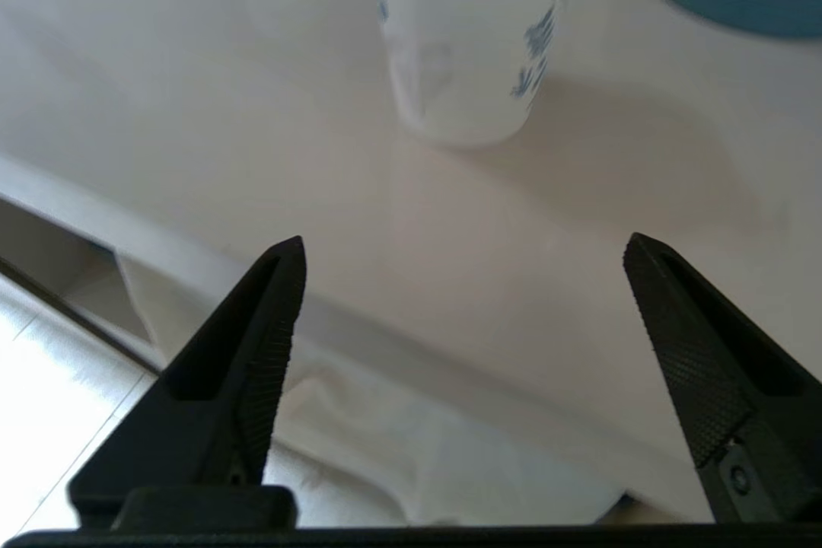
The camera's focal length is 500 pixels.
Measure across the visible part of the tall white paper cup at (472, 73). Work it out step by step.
Physical span ≈ 5.3 cm
Edges: (390, 73), (543, 73)
Span in the image = 543 − 390 = 153 px
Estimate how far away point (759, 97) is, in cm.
21.4
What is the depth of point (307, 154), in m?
0.201
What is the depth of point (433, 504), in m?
0.576
